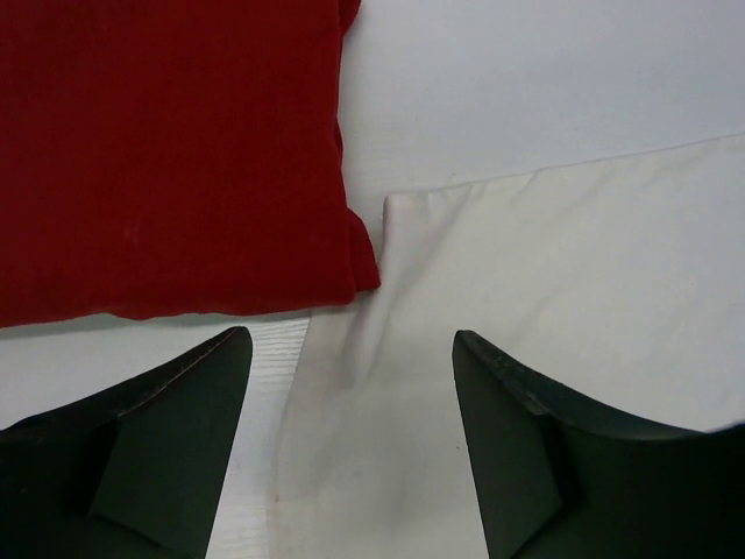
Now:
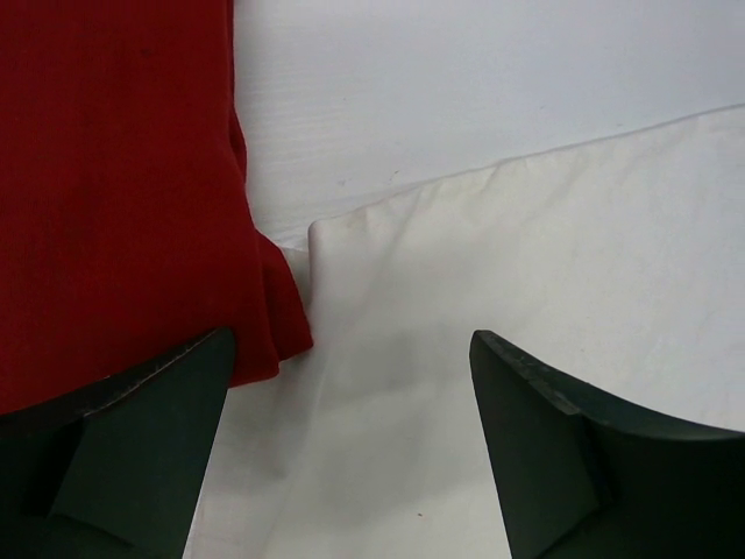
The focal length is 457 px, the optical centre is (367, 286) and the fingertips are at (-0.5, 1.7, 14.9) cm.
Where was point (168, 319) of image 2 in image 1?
[283, 247]
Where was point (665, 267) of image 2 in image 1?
[687, 263]
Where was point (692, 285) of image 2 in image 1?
[714, 281]
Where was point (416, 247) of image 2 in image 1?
[466, 229]
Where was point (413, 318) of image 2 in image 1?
[461, 286]
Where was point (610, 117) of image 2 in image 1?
[636, 138]
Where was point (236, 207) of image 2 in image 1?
[334, 180]
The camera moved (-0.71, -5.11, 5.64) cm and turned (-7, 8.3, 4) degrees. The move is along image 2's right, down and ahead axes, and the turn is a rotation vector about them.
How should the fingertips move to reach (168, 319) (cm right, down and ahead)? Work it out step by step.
In image 1: (283, 247)
Lens distortion: small
Corrected for the turn = (283, 247) rotated by (7, -8.3, -4) degrees = (205, 196)
Shift in y = 196 - 319 = -123 px
Pixels from centre = 196 - 286 = -90 px
Depth = (focal length × move down - pixels from centre × move ahead) / shift = (457 × (-5.11) - (-90) × 5.64) / (-123) = (-2335.27 - (-507.6)) / (-123) = -1827.67 / (-123) = 14.9 cm
Right of the camera = (x - centre x) × depth / focal length = (168 - 367) × 14.9 / 457 = -6.5 cm
Down from the camera = (y - centre y) × depth / focal length = (319 - 286) × 14.9 / 457 = 1.1 cm
Offset = (right, down, depth) - fingertips = (-6.5, 1.1, 14.9) - (-0.5, 1.7, 14.9) = (-6.0, -0.6, 0.0) cm
If I closed now, would that point be between the fingertips? no
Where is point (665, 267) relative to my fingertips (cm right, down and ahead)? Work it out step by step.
In image 1: (687, 263)
Lens distortion: small
Corrected for the turn = (687, 263) rotated by (7, -8.3, -4) degrees = (597, 192)
Shift in y = 192 - 267 = -75 px
Pixels from centre = 192 - 286 = -94 px
Depth = (focal length × move down - pixels from centre × move ahead) / shift = (457 × (-5.11) - (-94) × 5.64) / (-75) = (-2335.27 - (-530.16)) / (-75) = -1805.11 / (-75) = 24.1 cm
Right of the camera ≈ 15.9 cm
Down from the camera ≈ -1.1 cm
Offset = (right, down, depth) - fingertips = (15.9, -1.1, 24.1) - (-0.5, 1.7, 14.9) = (16.4, -2.8, 9.2) cm
If I closed now, would that point be between the fingertips? no
